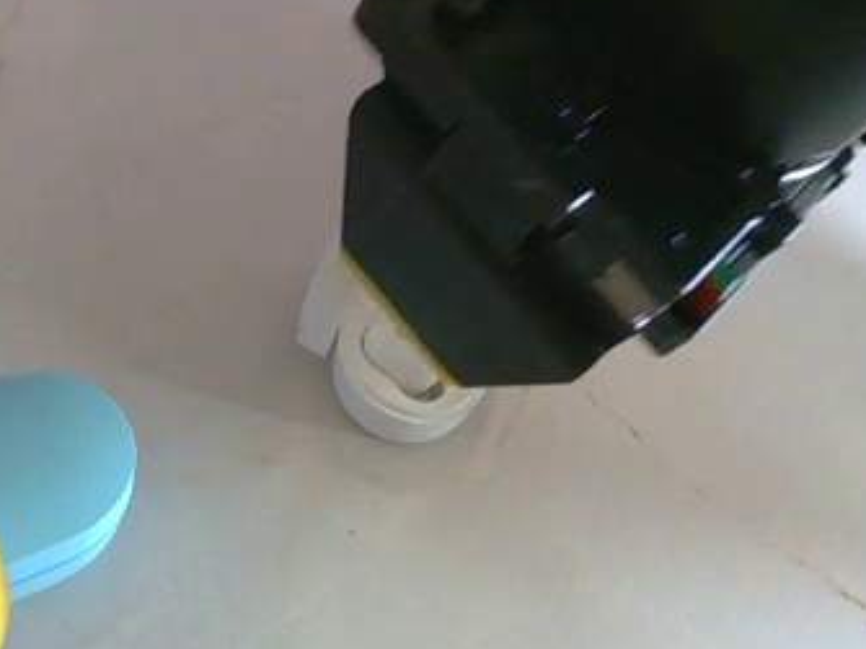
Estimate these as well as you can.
the light blue charging case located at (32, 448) L-R distance from jaws: left by 92 mm
the light blue charging case along-axis offset from the gripper tips: 86 mm
